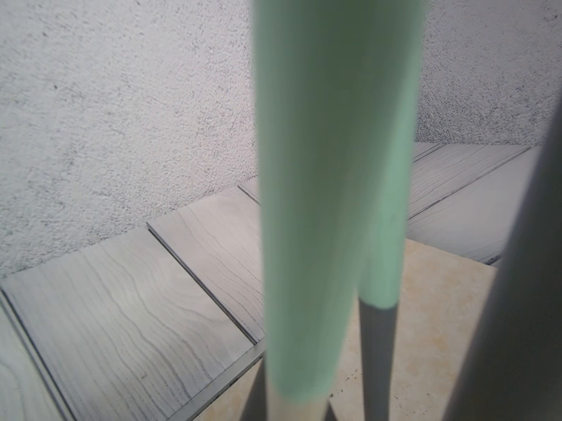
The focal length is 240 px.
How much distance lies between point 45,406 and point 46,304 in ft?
0.30

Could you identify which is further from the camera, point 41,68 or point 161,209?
point 161,209

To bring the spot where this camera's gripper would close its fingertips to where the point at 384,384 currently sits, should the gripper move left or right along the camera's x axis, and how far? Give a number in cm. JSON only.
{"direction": "right", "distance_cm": 2.9}

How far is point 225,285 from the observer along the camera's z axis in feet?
1.08

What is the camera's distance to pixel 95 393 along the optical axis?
233 millimetres

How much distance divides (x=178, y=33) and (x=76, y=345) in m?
0.31

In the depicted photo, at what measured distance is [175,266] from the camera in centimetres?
28.3

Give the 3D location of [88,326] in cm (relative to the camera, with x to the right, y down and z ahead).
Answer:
(-19.4, 11.0, 23.1)

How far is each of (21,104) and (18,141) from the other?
0.090 ft

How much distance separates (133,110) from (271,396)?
0.27 metres

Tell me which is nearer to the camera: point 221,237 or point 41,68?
point 41,68

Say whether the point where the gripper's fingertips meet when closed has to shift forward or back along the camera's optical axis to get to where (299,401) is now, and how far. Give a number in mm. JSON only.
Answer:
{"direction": "back", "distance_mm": 29}

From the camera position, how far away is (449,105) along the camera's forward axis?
453 mm

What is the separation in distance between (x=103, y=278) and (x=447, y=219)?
1.938 ft

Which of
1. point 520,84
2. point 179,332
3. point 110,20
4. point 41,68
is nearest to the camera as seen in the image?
point 41,68

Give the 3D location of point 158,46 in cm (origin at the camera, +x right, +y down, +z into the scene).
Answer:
(-12.2, -15.2, 24.3)

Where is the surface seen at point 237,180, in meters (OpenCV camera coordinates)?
(-0.060, -0.037, 0.330)

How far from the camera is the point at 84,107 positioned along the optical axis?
21.5 cm

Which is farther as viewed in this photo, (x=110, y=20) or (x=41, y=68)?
(x=110, y=20)

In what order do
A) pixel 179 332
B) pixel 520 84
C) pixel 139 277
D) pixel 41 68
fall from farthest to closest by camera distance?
pixel 520 84, pixel 179 332, pixel 139 277, pixel 41 68

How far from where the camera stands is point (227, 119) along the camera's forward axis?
0.31m

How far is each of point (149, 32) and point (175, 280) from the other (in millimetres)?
246

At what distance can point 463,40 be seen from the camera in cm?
41.3

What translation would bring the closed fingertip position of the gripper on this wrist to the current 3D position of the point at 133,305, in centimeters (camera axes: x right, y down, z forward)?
(-16.3, 4.3, 16.2)

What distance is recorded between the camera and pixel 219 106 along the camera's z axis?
0.29 metres

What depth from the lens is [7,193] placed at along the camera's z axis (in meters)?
0.19

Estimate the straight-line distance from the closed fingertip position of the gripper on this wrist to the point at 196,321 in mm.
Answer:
251
